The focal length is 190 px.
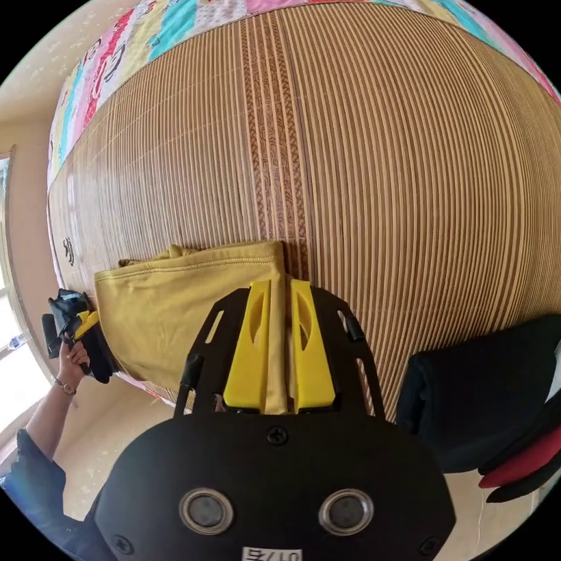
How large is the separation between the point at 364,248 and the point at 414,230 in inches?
2.51

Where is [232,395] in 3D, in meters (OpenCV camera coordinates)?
(-0.016, 0.040, 0.058)

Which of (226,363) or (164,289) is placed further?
(164,289)

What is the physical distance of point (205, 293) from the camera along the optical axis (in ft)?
0.901

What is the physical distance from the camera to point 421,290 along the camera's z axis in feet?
0.671

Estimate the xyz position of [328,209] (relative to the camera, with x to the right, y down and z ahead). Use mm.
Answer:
(55, -81, 209)

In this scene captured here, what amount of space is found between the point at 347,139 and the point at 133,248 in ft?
1.317

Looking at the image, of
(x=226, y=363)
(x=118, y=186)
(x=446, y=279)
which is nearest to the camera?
(x=226, y=363)

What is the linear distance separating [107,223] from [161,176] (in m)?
0.215

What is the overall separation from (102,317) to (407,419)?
2.426 ft

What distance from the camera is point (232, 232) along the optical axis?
251 mm

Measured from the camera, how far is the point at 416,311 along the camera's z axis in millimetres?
212

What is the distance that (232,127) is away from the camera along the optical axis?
20.5 centimetres

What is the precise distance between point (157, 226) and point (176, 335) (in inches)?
8.03

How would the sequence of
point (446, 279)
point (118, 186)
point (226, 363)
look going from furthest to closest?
point (118, 186) > point (446, 279) > point (226, 363)

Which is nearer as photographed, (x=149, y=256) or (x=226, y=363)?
(x=226, y=363)

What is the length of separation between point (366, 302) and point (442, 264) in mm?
111

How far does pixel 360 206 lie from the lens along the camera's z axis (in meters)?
0.198

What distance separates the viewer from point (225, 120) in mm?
202

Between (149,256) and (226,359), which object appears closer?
(226,359)

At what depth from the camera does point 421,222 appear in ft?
0.600

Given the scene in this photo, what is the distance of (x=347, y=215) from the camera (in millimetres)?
206

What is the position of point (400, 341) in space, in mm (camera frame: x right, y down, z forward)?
(168, 82, 229)
